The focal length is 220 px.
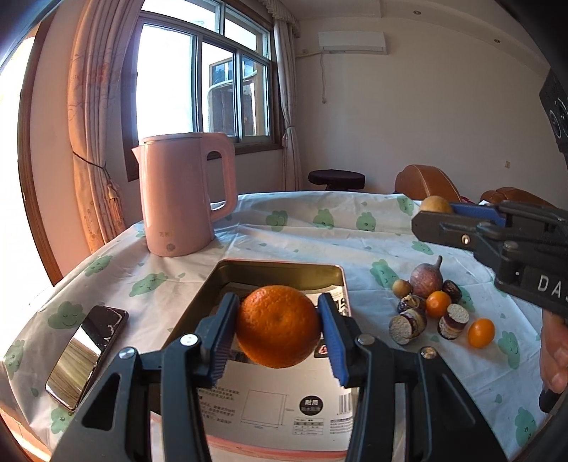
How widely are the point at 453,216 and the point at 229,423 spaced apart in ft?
0.67

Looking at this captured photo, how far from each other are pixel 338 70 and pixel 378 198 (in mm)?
2422

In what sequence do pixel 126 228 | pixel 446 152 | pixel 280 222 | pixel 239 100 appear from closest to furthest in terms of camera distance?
1. pixel 280 222
2. pixel 126 228
3. pixel 239 100
4. pixel 446 152

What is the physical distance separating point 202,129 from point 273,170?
1.02 m

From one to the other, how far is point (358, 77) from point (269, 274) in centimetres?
264.6

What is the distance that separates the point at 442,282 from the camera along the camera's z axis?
8.61 inches

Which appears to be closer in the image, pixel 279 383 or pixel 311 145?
pixel 279 383

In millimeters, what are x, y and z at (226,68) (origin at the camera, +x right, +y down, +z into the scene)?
(-439, -1491, 1367)

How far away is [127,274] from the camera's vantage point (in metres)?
0.30

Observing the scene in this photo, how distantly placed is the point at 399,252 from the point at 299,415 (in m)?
0.32

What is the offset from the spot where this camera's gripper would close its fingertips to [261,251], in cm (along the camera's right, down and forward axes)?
(-2.7, -2.1, 23.6)

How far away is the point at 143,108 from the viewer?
33.84 inches

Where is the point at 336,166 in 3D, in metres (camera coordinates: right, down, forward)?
(0.699, -0.910, 2.404)

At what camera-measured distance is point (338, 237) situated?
0.40m

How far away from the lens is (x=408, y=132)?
6.163 feet

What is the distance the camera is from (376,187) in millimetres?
2315

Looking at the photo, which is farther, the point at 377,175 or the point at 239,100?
the point at 377,175

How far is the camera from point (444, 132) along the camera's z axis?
5.453 ft

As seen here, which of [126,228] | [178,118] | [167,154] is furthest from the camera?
[178,118]

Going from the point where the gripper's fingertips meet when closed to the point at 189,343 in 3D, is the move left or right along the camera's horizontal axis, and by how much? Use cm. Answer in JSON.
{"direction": "left", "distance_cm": 3.3}

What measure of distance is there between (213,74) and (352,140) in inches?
65.21

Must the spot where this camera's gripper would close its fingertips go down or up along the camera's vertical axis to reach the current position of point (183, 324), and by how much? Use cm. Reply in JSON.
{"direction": "down", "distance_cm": 3.8}

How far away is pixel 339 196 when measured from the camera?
0.46 meters

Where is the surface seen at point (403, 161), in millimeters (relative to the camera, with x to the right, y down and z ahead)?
(1432, -926, 2053)

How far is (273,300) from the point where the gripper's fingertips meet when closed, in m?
0.03

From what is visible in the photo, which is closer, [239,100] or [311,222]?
[311,222]

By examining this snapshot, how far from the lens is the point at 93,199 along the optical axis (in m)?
0.61
